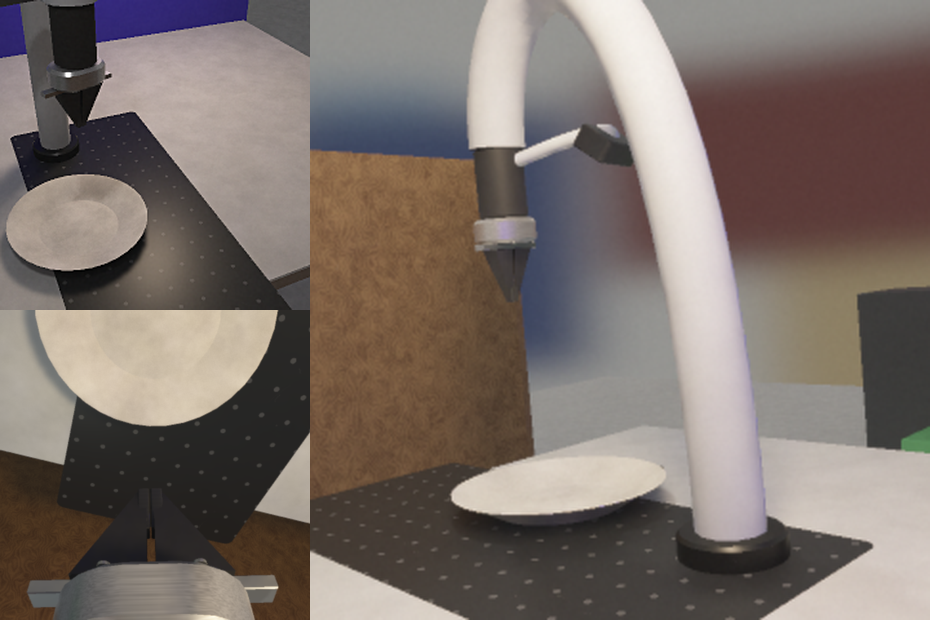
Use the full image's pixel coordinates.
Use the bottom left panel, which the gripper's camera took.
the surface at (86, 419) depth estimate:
39 cm
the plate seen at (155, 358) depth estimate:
34 cm
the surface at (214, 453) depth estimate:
42 cm
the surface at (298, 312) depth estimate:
32 cm
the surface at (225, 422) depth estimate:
39 cm
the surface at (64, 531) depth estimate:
72 cm
